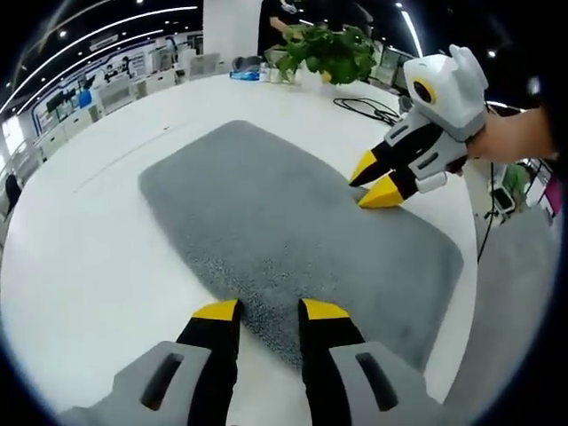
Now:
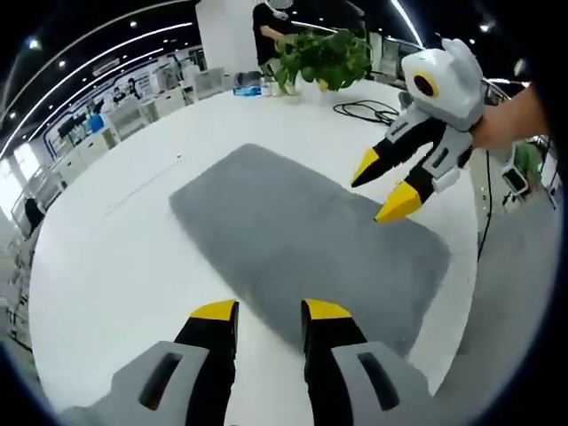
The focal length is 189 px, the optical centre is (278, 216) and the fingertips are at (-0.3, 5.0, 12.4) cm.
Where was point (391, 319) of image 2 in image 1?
[404, 322]
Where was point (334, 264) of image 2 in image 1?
[337, 258]
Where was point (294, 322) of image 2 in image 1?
[290, 321]
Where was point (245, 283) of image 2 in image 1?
[231, 274]
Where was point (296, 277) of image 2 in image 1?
[294, 269]
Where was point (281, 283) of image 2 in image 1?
[276, 276]
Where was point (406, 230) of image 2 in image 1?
[413, 228]
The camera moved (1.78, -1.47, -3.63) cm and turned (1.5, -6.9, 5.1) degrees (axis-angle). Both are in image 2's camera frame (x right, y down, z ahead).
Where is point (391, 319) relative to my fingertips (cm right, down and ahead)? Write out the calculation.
Match in image 1: (404, 322)
Lens distortion: too large to triangulate
Estimated depth ≈ 14.2 cm
Right of the camera ≈ 11.3 cm
Down from the camera ≈ 10.2 cm
From the fingertips = (right, down, depth) - fingertips = (11.3, 10.2, 14.2) - (-0.3, 5.0, 12.4) = (11.6, 5.2, 1.8) cm
Is that point where the fingertips would close? no
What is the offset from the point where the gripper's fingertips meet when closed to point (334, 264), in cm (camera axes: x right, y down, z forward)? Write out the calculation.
Match in image 1: (337, 258)
Lens distortion: small
With the camera's turn undone = (337, 258) rotated by (-1.5, 6.9, -5.1) degrees = (368, 259)
Shift in x = 368 - 334 = 34 px
Pixels from centre = 368 - 278 = 90 px
Depth = (focal length × move right - pixels from centre × move ahead) / shift = (189 × 1.78 - 90 × (-3.63)) / 34 = (336.42 - (-326.7)) / 34 = 663.12 / 34 = 19.5 cm
Right of the camera ≈ 6.1 cm
Down from the camera ≈ 5.2 cm
From the fingertips = (right, down, depth) - fingertips = (6.1, 5.2, 19.5) - (-0.3, 5.0, 12.4) = (6.4, 0.2, 7.1) cm
Is that point where the fingertips would close? no
